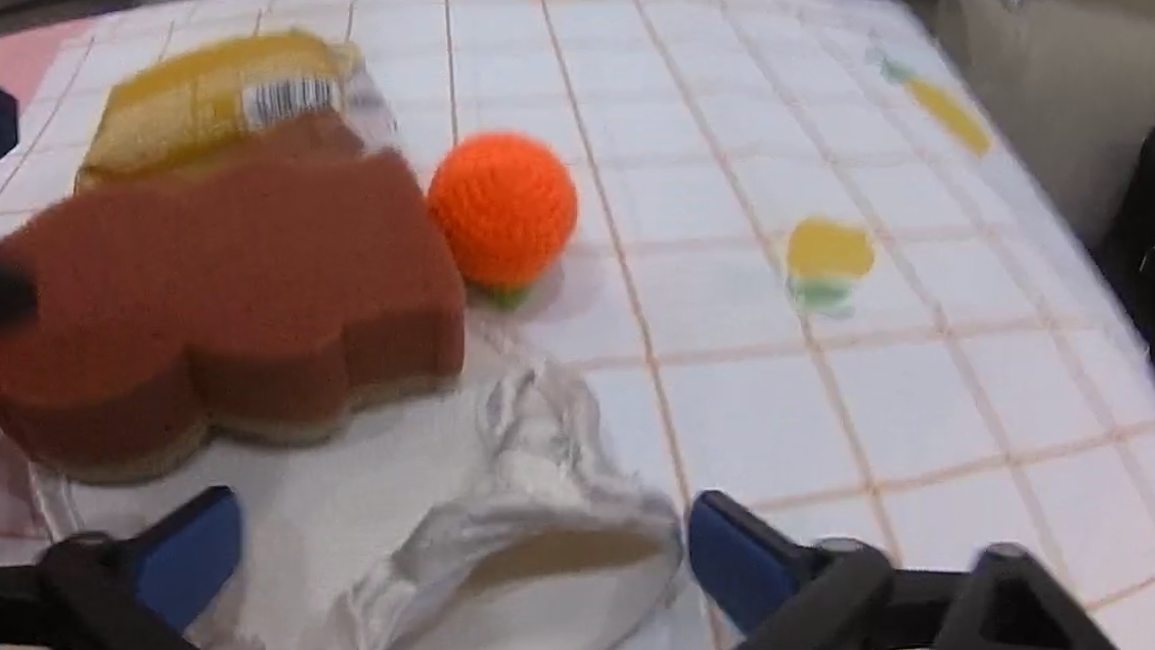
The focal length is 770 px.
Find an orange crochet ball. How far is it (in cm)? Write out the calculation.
Position in the image: (502, 209)
Edges: (471, 135), (542, 276)
Span in the image = sqrt((542 - 471)**2 + (276 - 135)**2) = 158 px
Real span ~ 4.3 cm
Depth = focal length * real span / span in the image = 770 * 4.3 / 158 = 21.0 cm
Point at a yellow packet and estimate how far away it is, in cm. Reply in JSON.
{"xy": [214, 106], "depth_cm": 23.3}
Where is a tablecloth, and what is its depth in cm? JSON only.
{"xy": [838, 405], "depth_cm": 19.1}
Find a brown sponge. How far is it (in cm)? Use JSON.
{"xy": [234, 301], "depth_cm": 14.3}
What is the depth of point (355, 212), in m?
0.158
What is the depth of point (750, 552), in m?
0.103
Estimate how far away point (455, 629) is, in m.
0.131
